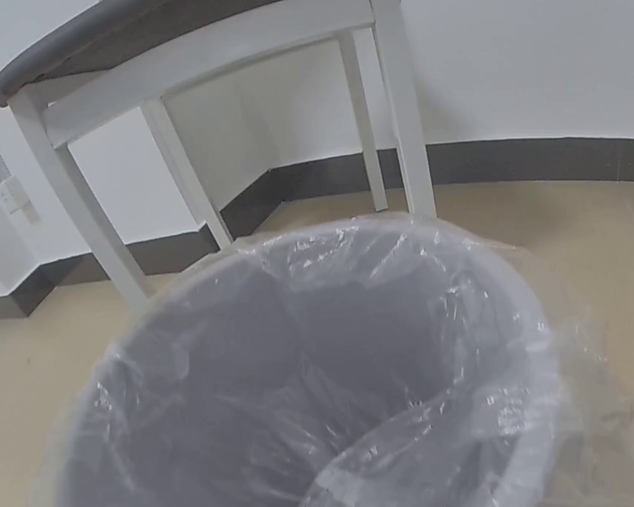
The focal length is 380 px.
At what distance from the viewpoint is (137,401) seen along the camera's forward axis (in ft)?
0.648

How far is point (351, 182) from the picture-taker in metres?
0.929

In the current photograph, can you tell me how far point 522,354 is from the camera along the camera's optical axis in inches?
4.57

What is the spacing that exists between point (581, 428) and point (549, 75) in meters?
0.755

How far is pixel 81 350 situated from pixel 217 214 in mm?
415

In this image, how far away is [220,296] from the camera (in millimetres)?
245

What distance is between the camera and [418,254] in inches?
7.78

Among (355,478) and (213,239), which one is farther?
(213,239)

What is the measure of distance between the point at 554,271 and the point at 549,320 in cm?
44.2

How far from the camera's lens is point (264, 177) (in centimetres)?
98.3

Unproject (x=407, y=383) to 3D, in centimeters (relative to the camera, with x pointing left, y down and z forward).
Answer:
(-5.3, 7.7, 21.7)

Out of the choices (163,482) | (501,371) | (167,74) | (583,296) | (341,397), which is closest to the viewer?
(501,371)

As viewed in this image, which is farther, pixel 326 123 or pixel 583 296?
pixel 326 123

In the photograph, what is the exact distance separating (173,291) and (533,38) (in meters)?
0.726

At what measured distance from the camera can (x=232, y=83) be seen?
2.955 ft

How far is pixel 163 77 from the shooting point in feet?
1.127

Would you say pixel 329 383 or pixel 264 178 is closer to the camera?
pixel 329 383

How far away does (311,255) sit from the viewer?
0.241m

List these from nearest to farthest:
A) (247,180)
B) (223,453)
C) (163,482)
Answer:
(163,482) → (223,453) → (247,180)

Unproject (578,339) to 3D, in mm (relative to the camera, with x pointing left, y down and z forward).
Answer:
(-95, 28, 116)

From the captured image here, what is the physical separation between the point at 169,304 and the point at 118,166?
684 millimetres

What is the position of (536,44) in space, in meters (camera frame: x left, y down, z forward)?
(-0.367, -0.410, 0.615)

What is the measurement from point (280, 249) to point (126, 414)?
12.9 centimetres
